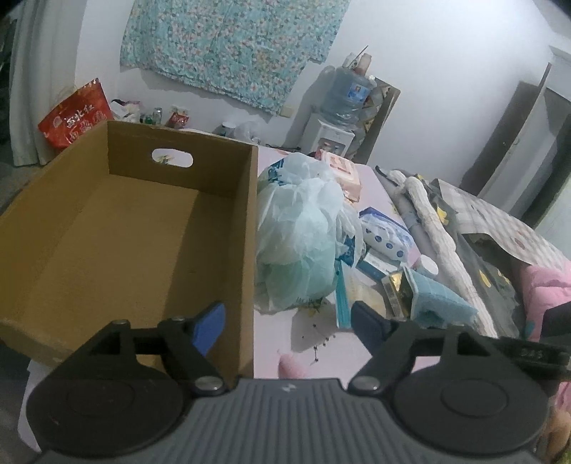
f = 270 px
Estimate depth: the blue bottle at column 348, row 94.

About 143.5cm from the camera.

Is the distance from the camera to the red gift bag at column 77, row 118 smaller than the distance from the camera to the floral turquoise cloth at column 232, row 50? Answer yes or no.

Yes.

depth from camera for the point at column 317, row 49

Close to 141.3cm.

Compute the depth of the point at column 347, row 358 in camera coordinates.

Estimated at 32.8cm.

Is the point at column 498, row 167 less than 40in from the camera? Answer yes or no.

No.

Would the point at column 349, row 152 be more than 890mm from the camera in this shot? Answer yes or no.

Yes.

